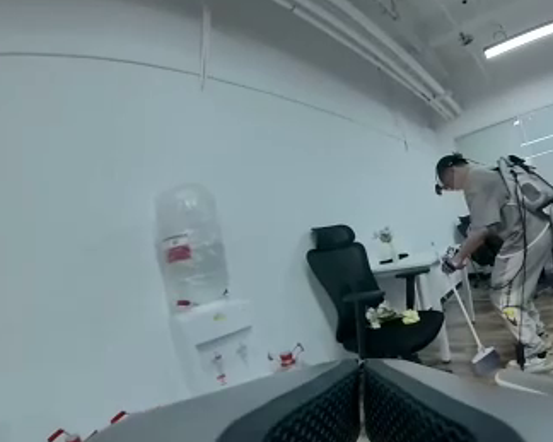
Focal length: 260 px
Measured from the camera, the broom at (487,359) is 42.9 in away.
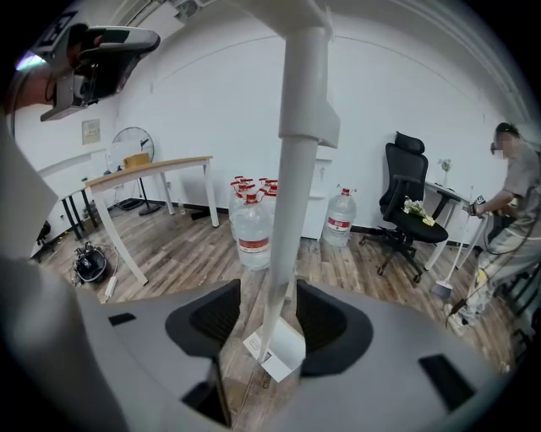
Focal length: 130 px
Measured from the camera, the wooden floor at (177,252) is 37.1 in away.
